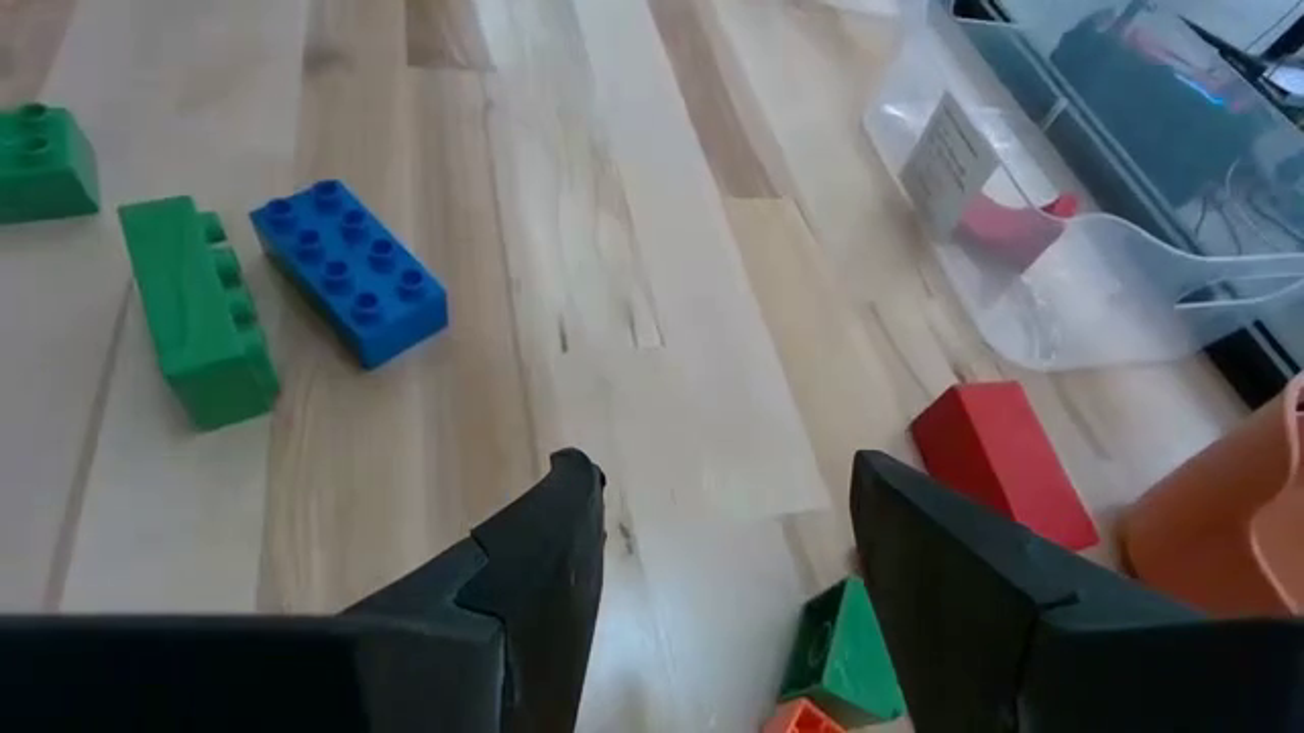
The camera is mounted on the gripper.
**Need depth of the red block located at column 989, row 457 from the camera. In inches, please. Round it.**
9

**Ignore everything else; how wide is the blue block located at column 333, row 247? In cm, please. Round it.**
3

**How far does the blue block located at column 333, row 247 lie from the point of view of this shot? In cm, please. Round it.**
22

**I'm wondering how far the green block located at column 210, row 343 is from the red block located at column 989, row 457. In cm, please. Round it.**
24

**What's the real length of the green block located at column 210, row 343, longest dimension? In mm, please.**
71

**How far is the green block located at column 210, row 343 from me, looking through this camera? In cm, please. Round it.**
18

